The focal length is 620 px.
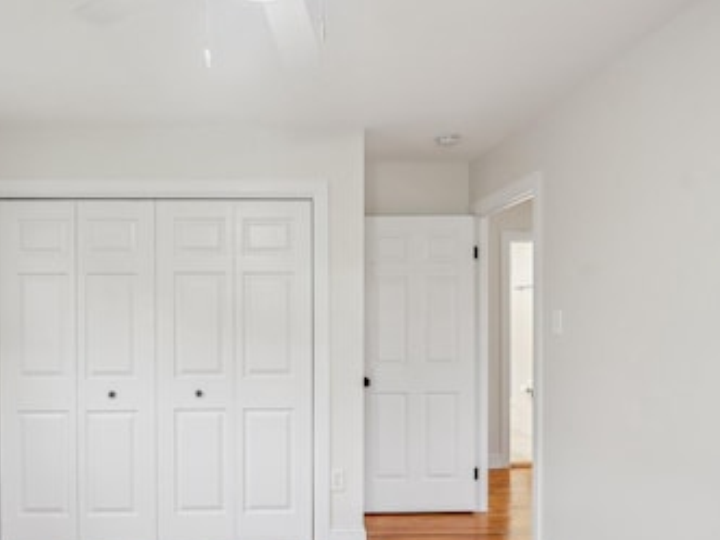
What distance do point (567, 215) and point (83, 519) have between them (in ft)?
9.45

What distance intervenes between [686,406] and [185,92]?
2340mm

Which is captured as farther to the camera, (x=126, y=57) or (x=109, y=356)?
(x=109, y=356)

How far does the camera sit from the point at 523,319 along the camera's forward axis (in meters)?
5.89

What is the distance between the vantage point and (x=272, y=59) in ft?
8.28

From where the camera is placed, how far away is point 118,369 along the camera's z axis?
3.08m

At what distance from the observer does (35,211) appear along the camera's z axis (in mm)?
3075

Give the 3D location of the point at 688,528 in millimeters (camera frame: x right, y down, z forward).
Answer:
(1103, 898, 2238)

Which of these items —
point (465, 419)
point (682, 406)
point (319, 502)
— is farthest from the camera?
point (465, 419)

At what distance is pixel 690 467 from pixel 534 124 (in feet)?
6.17

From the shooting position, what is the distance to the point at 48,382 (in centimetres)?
301

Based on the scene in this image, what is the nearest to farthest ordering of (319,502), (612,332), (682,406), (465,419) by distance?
(682,406) < (612,332) < (319,502) < (465,419)

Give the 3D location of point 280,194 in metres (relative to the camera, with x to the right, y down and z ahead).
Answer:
(-0.44, -0.39, 3.31)

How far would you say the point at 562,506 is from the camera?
301 cm

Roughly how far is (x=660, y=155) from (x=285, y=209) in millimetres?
1691

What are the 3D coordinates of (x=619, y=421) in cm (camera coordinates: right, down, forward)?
(102, 63, 265)

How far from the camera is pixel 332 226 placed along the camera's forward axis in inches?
132

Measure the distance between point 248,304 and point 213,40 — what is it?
4.56 feet

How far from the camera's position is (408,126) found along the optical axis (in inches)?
137

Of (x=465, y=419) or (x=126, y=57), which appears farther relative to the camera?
(x=465, y=419)

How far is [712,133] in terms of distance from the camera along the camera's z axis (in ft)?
7.45

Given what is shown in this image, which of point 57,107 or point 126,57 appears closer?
point 126,57

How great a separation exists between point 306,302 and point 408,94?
3.71 feet
